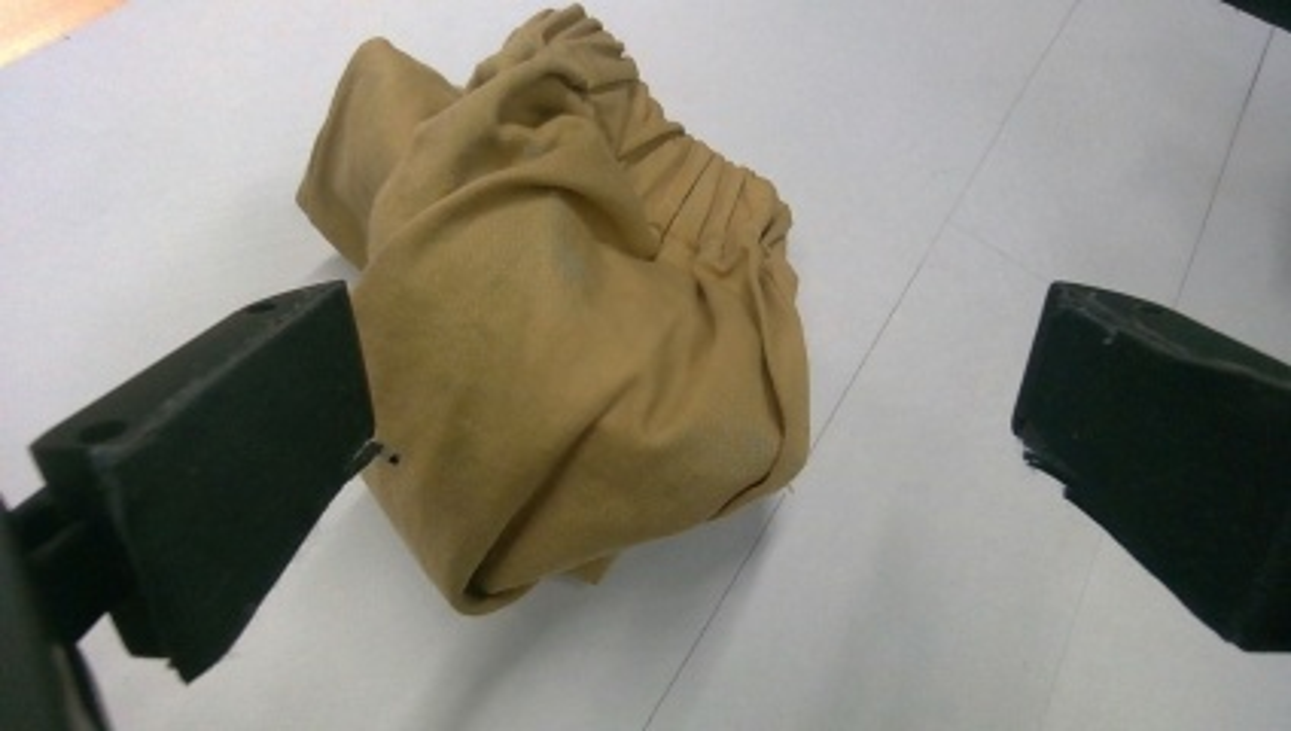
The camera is 0.19 m above the table.
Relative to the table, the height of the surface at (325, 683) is 0.00 m.
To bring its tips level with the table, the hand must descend 0.10 m.
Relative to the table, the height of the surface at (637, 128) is 0.06 m.
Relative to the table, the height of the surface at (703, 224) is 0.05 m.
